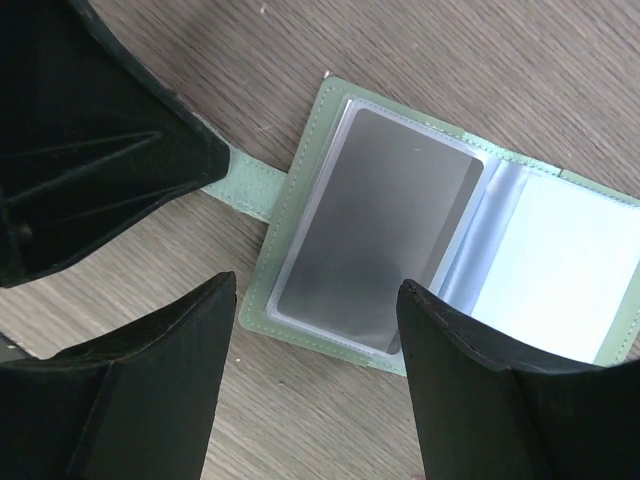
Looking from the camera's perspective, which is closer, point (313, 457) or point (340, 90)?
point (340, 90)

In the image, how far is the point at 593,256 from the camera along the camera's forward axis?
0.16m

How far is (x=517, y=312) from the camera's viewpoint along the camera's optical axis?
6.56 inches

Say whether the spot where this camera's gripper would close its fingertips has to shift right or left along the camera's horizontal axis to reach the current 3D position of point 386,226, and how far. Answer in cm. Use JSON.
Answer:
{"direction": "right", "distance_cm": 2.9}

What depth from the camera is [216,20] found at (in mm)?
150

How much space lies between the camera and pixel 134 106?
0.10 meters

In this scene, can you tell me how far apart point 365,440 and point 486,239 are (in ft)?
0.34

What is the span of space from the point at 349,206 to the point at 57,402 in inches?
4.83

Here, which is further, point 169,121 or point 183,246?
point 183,246

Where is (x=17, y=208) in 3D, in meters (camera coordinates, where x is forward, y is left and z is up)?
(0.090, 0.070, 0.007)

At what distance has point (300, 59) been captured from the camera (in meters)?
0.15

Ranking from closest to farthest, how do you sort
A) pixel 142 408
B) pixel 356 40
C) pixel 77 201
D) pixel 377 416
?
1. pixel 142 408
2. pixel 77 201
3. pixel 356 40
4. pixel 377 416

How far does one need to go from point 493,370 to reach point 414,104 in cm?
11.7

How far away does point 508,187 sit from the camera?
0.16 m

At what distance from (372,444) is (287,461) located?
0.04m

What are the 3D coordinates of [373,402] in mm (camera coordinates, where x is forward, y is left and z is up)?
(172, -23, -72)

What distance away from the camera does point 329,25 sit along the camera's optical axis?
0.495 feet

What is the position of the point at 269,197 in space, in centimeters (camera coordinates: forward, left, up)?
(15.9, 2.1, 1.7)

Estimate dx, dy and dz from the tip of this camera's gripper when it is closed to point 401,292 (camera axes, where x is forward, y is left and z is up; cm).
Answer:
(-0.7, -3.2, -0.1)

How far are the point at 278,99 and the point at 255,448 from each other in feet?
0.50

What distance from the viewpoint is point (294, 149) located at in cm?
15.7

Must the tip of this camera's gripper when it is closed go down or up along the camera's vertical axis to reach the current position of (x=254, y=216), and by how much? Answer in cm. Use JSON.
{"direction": "up", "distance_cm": 2.7}

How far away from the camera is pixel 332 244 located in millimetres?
161

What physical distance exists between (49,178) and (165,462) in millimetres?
71

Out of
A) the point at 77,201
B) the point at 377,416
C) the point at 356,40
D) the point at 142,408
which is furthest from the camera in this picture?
the point at 377,416

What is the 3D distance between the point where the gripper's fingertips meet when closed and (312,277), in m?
0.01

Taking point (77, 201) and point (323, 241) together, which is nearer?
point (77, 201)
